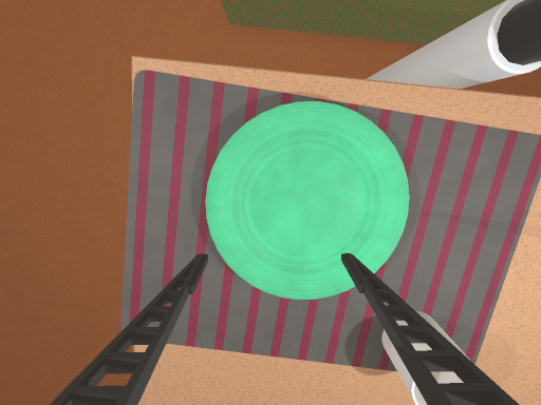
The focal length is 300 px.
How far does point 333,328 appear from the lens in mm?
462

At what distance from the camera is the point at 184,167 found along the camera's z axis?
0.404m

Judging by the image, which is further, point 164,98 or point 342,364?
point 342,364

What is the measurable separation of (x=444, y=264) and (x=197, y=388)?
42.9cm

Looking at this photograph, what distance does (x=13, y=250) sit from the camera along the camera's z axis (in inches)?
55.39

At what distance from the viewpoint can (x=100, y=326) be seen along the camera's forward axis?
1.501 meters

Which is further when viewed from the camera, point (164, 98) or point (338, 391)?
point (338, 391)

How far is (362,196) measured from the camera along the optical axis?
41.2cm

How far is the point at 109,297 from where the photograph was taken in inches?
57.78

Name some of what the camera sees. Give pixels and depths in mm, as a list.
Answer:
- plate [306,198]: 412 mm

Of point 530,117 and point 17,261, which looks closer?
point 530,117

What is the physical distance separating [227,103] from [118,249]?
126.7cm

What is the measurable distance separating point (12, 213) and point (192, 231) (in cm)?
142.3

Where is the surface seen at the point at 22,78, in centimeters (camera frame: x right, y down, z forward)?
(-102.4, -51.3, 124.5)

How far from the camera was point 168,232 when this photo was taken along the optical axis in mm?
424

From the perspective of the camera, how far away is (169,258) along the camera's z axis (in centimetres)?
43.3

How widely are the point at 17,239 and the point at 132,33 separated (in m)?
1.072

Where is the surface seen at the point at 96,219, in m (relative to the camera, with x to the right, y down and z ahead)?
(-0.797, 0.080, 1.381)
